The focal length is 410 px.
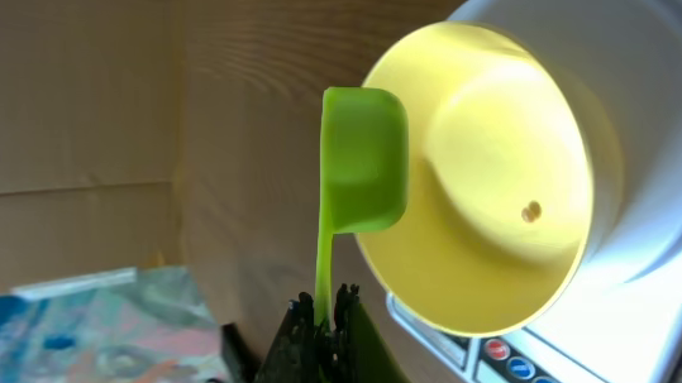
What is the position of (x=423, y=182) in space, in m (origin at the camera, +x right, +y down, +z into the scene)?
(0.042, -0.005, 0.217)

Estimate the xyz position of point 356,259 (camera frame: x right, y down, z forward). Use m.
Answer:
(0.012, 0.058, 0.354)

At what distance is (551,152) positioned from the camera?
161 millimetres

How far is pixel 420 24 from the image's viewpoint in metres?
0.270

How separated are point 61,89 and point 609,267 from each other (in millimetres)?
845

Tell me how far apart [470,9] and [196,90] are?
620 mm

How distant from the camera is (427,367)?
29.4 cm

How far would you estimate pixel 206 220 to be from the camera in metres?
0.729

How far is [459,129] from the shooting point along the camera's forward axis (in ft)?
0.646

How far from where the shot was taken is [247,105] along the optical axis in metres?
0.528

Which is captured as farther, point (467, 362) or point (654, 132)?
point (467, 362)

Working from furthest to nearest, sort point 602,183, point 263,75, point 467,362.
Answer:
1. point 263,75
2. point 467,362
3. point 602,183

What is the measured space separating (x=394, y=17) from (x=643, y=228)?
207mm

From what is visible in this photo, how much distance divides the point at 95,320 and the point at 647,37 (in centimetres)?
105.1

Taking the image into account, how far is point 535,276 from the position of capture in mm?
166

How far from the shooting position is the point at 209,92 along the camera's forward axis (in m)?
0.653

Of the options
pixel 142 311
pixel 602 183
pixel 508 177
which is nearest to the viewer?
pixel 602 183

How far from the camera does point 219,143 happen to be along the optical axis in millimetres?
631

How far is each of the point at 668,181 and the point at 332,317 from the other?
0.122 m

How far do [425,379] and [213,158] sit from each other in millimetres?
499

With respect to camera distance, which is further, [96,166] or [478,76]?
[96,166]

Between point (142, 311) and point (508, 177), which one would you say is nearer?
point (508, 177)

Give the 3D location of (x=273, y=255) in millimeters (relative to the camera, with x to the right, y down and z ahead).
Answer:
(-82, 78, 495)
